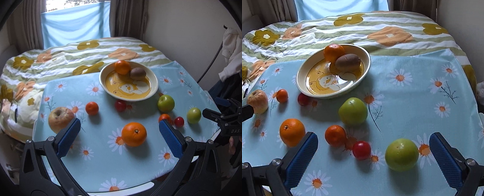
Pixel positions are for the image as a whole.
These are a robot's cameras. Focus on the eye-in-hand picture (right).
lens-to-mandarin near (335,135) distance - 216 millimetres
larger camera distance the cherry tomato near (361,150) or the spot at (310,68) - the spot at (310,68)
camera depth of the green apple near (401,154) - 165 millimetres
